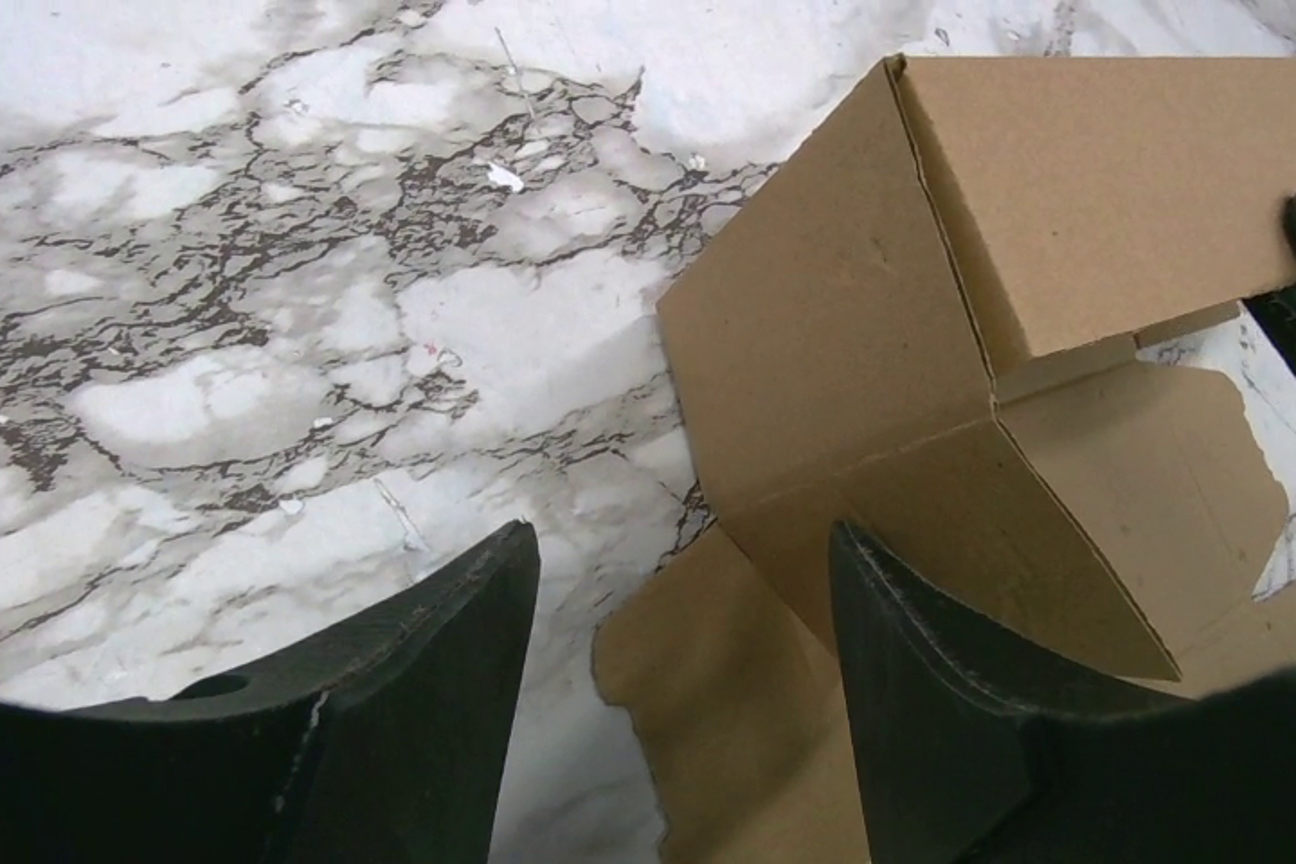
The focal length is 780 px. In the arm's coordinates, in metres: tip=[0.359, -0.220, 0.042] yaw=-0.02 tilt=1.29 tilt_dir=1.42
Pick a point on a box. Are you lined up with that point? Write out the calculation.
Box: at (1016, 220)
Spot straight below the gripper: (634, 569)
Offset right in the picture ≈ 0.024 m
Offset up in the picture ≈ 0.033 m
Picture right, in the arm's axes = (cos(yaw), sin(yaw)) = (cos(-0.02), sin(-0.02)) = (1.000, -0.020)
Picture up, in the arm's axes = (-sin(yaw), cos(yaw)) = (0.020, 1.000)
Move = offset right * picture right + offset up * picture up = 0.024 * (1.000, -0.020) + 0.033 * (0.020, 1.000) = (0.025, 0.033) m
New position = tip + move = (0.359, -0.220) + (0.025, 0.033) = (0.384, -0.187) m
Distance to move = sqrt(0.025^2 + 0.033^2) = 0.041 m
Lined up (within 0.02 m)? 0.041 >= 0.02, so no
